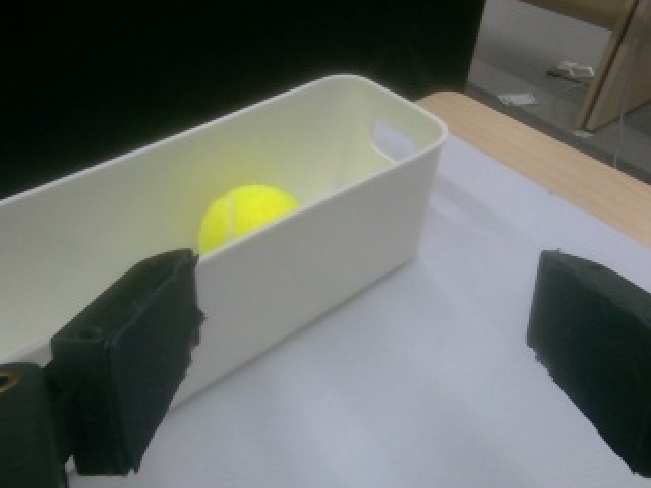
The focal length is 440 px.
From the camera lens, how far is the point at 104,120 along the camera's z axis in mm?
1156

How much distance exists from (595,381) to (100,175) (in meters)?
0.230

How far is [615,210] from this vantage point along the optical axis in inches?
14.06

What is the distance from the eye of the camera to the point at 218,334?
0.213 meters

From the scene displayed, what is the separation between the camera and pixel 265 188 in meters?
0.260

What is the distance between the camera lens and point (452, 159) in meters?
0.376

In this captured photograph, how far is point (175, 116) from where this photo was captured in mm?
1253

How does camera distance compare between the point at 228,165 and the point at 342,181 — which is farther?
the point at 342,181

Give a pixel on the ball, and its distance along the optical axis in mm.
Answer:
[245, 214], 247 mm

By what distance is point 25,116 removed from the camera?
3.445ft

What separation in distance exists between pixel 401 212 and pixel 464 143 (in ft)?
0.582

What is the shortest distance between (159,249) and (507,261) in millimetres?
225

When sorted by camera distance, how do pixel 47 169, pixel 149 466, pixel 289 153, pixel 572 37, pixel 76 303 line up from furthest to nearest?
pixel 572 37
pixel 47 169
pixel 289 153
pixel 76 303
pixel 149 466

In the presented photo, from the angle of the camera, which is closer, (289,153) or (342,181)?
(289,153)

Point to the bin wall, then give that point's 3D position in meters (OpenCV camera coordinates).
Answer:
(322, 253), at (-0.002, 0.005, 0.226)

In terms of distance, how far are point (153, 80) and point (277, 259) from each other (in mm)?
1133

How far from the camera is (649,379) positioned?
0.227 feet

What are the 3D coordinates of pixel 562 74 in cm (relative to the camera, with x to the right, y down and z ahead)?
(101.7, -72.9, 188.6)

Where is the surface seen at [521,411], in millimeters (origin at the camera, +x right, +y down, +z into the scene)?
(101, 86, 227)
